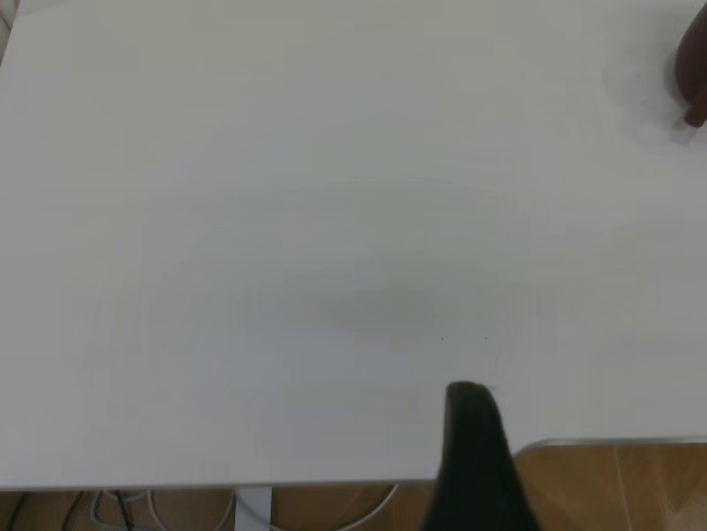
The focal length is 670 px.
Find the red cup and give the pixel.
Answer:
[694, 68]

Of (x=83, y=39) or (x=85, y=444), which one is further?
(x=83, y=39)

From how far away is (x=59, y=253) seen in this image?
51.9cm

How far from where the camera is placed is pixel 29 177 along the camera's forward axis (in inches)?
21.58

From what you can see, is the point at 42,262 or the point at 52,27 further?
the point at 52,27

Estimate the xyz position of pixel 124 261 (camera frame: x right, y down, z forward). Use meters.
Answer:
(-0.179, -0.009, 0.516)

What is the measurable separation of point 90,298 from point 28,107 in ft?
0.631

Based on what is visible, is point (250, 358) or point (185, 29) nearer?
point (250, 358)

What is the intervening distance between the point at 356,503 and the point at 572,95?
0.835 m

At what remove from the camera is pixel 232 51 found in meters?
0.601

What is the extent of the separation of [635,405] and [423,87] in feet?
1.003

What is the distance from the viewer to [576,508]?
1.137 metres

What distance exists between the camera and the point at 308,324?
1.616ft

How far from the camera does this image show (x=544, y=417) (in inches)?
18.22

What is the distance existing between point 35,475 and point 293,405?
17.4cm

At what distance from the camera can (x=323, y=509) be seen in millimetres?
1176

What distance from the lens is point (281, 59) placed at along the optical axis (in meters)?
0.597

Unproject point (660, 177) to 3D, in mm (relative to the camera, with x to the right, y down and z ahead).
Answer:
(237, -76, 541)
